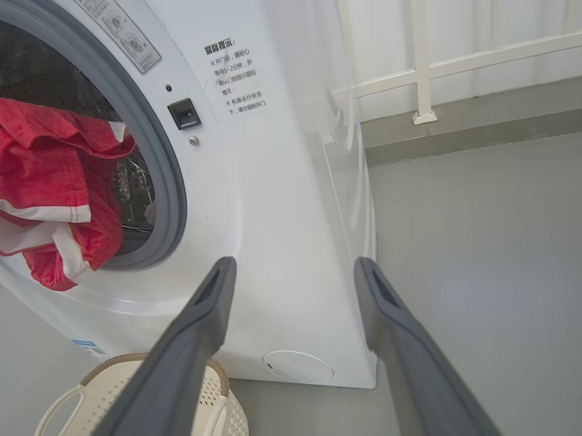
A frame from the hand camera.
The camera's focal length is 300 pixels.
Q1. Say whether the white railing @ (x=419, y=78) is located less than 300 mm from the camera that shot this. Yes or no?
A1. no

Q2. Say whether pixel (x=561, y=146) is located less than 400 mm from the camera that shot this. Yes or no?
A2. no

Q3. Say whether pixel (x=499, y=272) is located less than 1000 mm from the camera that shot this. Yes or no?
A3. yes

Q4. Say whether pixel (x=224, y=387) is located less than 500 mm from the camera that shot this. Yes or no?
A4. yes

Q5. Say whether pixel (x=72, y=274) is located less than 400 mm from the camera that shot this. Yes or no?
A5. yes

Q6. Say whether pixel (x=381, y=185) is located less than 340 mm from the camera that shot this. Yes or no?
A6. no

